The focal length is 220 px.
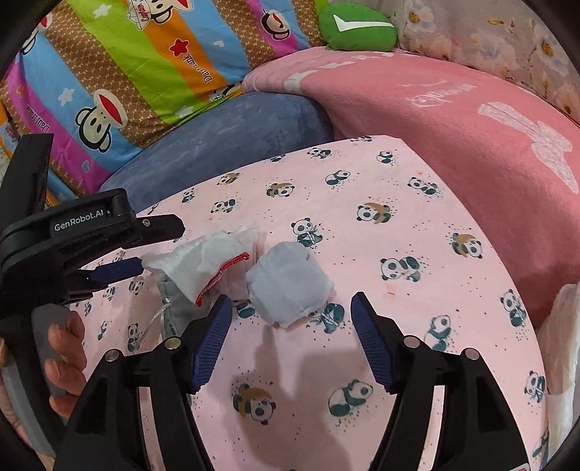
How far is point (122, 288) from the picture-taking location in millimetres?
245

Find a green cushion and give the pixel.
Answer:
(358, 28)

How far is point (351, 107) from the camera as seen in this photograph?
389 mm

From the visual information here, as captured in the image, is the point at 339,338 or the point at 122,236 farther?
the point at 339,338

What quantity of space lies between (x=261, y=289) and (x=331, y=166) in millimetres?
192

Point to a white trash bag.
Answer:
(558, 344)

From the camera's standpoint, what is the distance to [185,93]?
581 mm

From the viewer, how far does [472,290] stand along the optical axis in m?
0.138

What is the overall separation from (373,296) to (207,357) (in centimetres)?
12.9

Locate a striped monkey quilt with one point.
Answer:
(127,73)

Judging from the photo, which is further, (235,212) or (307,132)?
(307,132)

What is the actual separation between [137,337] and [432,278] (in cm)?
29.6

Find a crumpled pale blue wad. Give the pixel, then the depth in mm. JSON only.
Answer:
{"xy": [290, 286], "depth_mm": 149}

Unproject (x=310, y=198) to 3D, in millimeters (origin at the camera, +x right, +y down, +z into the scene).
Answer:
(20, -50, 244)

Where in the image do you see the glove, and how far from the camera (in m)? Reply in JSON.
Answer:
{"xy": [203, 261], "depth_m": 0.162}

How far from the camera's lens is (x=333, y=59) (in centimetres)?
54.9

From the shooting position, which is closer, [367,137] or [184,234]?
[184,234]

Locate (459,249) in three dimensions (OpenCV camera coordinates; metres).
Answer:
(0.151, 0.005, 0.162)

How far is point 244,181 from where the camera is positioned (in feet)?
0.975

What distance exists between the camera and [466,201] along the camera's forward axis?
0.266 m

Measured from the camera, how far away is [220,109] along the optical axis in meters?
0.651

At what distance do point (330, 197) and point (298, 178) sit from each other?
2.24 inches
